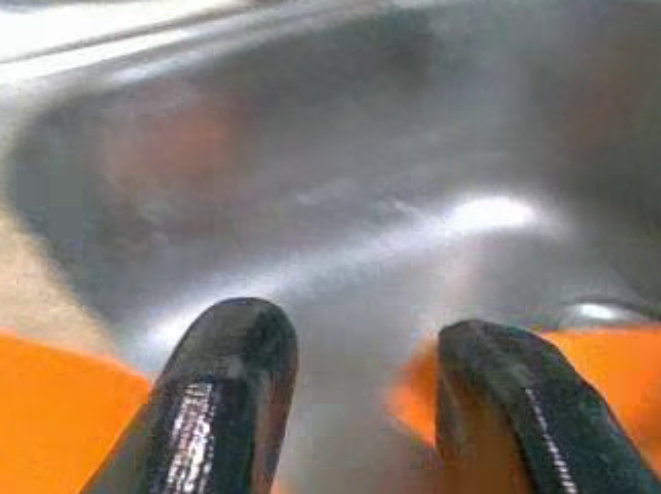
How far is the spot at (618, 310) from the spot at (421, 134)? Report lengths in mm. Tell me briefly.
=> I'd say 175 mm.
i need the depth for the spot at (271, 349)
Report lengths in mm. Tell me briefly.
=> Maybe 89 mm.
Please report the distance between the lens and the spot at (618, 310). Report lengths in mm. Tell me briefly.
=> It's about 562 mm away.
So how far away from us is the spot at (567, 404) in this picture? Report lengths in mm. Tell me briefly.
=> It's about 75 mm away.
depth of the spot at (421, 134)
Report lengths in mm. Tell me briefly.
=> Maybe 558 mm.
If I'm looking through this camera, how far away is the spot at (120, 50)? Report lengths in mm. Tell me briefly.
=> About 410 mm from the camera.
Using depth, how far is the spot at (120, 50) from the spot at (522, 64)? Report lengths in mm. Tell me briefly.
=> About 278 mm, straight-line.
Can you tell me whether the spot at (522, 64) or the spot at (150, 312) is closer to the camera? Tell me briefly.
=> The spot at (150, 312), I think.
